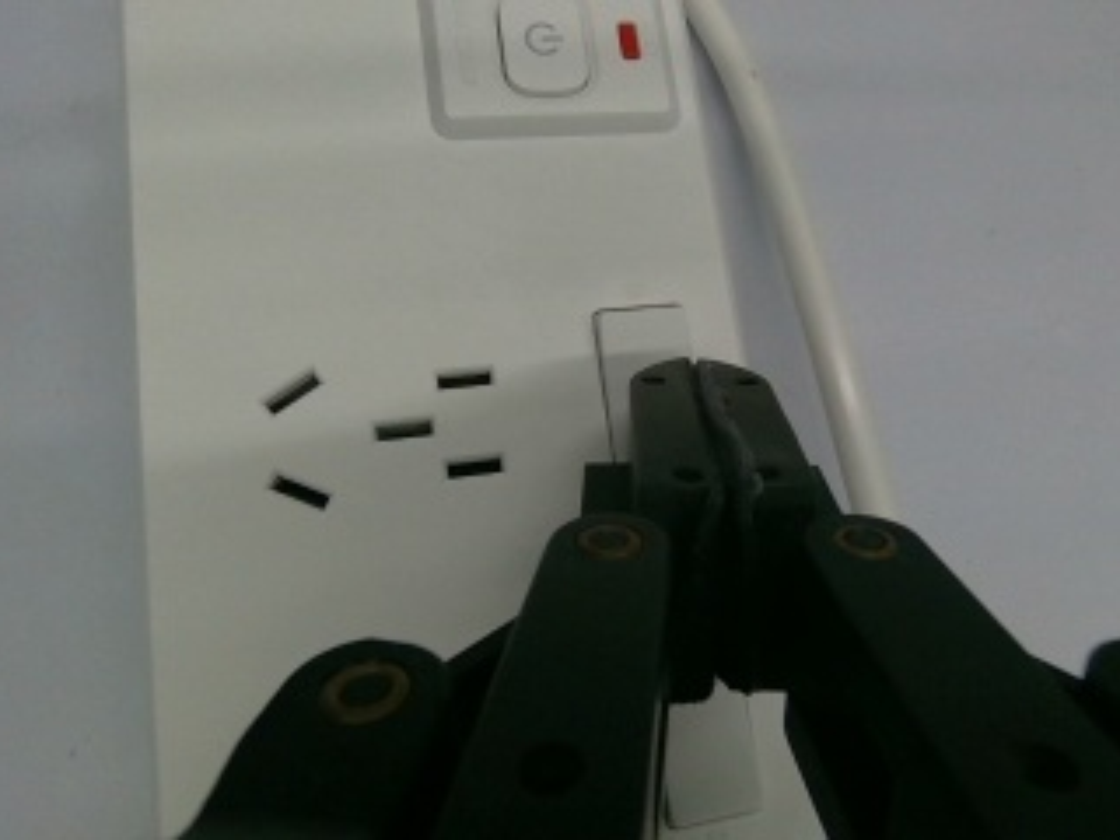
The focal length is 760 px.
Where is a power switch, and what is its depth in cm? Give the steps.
Pixel: (544, 40)
Edge pixels: (502, 49), (586, 49)
Apparent size = 586 - 502 = 84 px
Physical size ≈ 1.3 cm
Depth = focal length × physical size / apparent size = 760 × 1.3 / 84 = 11.8 cm
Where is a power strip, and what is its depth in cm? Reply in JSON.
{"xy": [421, 183], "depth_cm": 11.2}
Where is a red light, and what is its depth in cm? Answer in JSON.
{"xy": [628, 43], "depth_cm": 12.0}
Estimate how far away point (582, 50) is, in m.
0.12
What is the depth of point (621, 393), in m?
0.11
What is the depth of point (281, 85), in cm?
11.1
